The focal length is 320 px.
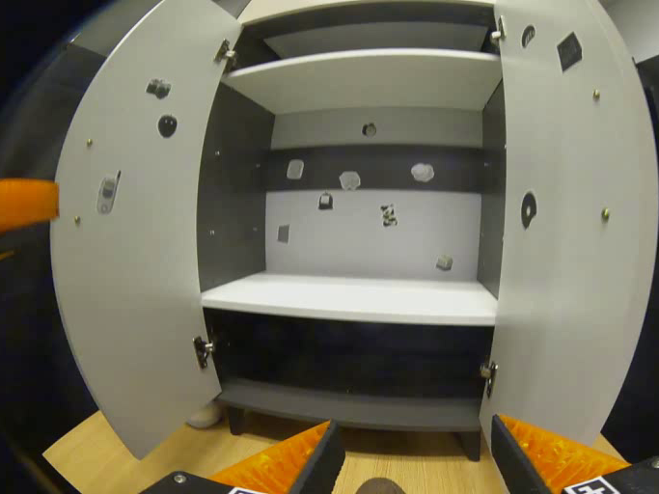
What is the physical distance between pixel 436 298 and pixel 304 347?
34.9cm

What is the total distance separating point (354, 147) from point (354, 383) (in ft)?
1.977

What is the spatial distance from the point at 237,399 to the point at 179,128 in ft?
1.750

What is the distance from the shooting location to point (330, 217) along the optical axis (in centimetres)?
75.9

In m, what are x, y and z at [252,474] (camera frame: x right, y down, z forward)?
(-0.038, 0.095, 0.087)

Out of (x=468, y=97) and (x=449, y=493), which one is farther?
(x=468, y=97)

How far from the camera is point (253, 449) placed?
45.0 centimetres

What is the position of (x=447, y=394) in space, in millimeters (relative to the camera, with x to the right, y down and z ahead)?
(198, 299, 465)

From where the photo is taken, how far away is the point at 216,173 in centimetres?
58.0

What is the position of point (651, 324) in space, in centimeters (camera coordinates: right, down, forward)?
(99.6, 25.6, 54.4)

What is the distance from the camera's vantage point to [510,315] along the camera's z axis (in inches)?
12.71

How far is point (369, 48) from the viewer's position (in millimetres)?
674

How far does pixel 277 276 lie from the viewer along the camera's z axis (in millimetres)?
739

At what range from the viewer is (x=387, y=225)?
0.722 meters

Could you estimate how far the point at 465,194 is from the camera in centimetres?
66.4

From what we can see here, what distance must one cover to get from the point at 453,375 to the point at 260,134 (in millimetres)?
761

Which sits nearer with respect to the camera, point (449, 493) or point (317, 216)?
point (449, 493)

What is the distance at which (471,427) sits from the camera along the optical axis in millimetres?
366

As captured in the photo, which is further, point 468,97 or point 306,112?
point 306,112

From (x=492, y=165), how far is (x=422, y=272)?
0.327m

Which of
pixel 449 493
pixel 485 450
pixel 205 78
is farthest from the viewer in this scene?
pixel 205 78

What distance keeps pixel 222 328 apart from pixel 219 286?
0.096 m

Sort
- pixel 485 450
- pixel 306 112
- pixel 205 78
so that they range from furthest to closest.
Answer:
1. pixel 306 112
2. pixel 205 78
3. pixel 485 450
